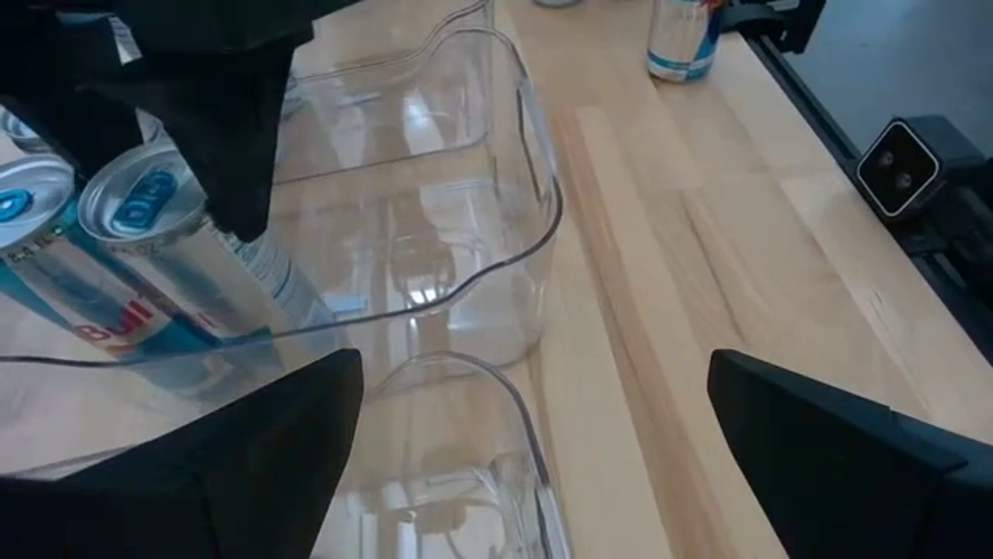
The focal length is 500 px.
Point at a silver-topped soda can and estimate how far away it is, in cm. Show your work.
Pixel: (685, 33)
Opposite edges: (651, 34), (716, 43)
Apparent size = √((716 - 651)² + (43 - 34)²) = 66 px
Physical size ≈ 4.7 cm
Depth = focal length · physical size / apparent size = 500 · 4.7 / 66 = 35.6 cm
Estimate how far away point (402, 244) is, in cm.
33.7
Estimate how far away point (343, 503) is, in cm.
24.8
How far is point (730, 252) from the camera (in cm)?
30.6
